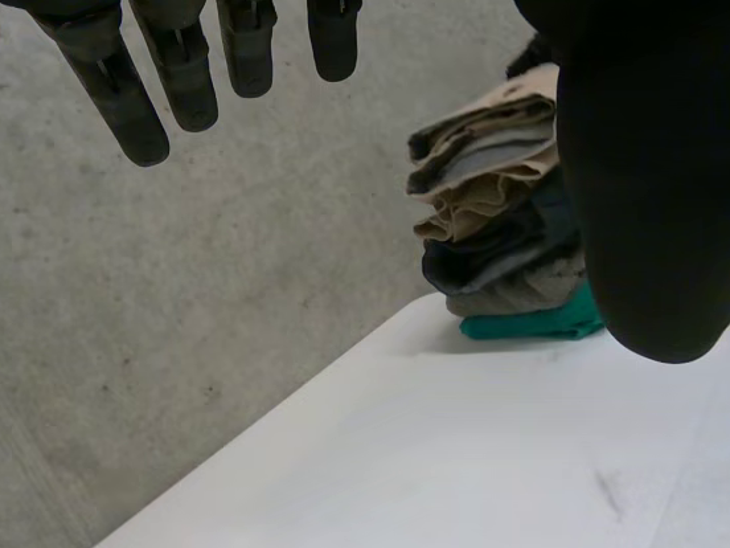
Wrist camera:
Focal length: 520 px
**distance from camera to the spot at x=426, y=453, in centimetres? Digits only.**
47.8

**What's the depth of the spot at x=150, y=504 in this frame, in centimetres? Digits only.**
62.4

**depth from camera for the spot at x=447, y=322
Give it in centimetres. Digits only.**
77.9

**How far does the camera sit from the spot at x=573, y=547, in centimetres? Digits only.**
32.1

